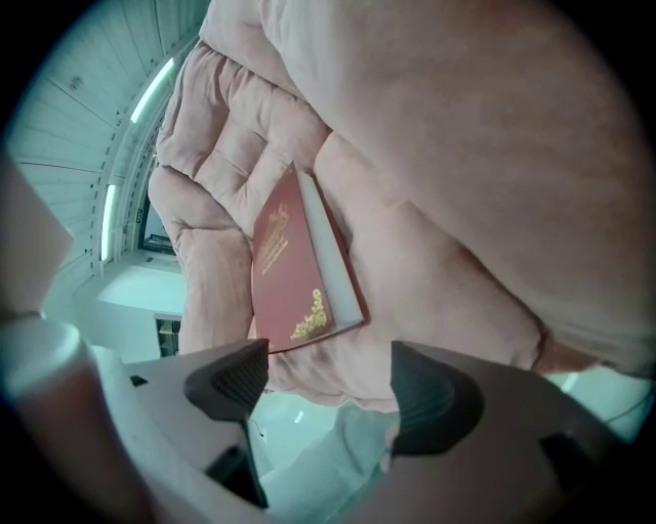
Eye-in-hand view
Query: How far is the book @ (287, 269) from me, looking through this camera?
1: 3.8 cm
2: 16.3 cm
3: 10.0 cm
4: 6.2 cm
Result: 2
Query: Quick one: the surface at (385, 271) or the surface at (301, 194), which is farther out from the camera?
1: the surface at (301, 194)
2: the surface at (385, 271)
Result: 1
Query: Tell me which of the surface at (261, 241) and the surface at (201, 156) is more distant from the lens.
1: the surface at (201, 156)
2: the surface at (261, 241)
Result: 1
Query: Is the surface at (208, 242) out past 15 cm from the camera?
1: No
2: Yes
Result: 2
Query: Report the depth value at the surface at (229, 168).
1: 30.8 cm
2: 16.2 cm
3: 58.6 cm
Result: 1
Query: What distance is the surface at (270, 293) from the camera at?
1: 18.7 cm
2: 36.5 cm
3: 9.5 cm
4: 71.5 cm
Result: 1
